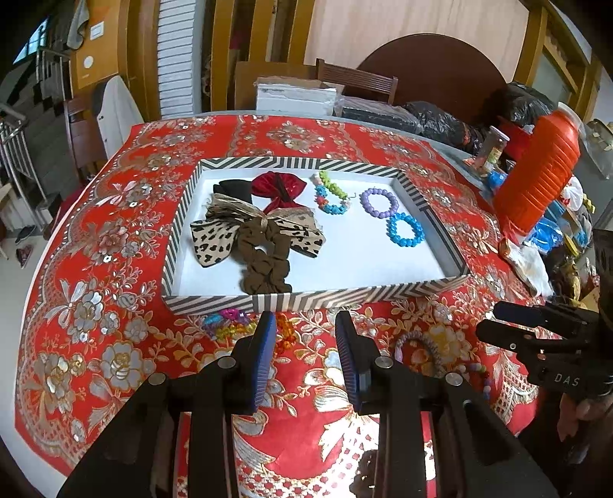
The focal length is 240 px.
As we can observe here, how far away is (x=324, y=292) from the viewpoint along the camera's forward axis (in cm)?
19.1

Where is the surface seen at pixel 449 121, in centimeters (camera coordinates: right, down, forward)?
(62.2, -59.6, 76.5)

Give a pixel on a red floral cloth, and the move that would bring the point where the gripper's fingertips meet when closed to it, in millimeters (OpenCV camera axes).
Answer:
[115,307], offset (-200, 17, 51)

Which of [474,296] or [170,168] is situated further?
[170,168]

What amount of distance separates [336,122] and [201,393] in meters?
0.66

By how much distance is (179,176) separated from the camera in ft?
1.09

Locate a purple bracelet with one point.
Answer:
[380, 202]

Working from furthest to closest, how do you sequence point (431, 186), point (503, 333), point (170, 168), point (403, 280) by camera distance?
point (431, 186) → point (170, 168) → point (403, 280) → point (503, 333)

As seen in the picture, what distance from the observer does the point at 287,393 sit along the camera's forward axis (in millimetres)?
169

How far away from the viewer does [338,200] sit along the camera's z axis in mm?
334

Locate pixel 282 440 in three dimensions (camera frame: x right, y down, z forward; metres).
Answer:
(-0.019, 0.143, 0.142)

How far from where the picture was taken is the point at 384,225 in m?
0.32

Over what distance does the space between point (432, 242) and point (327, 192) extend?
6.74 inches

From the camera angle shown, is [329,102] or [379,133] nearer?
[379,133]

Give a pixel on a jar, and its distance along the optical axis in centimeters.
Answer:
(492,149), 47.6 centimeters

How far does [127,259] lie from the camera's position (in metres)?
0.22

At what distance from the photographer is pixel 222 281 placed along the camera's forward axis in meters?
0.22

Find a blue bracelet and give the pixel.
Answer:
(405, 230)

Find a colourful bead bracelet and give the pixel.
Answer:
(230, 324)

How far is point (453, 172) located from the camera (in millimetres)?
519

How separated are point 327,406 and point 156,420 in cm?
15.4

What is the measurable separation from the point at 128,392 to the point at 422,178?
58.7 centimetres

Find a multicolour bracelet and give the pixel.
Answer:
[330,192]
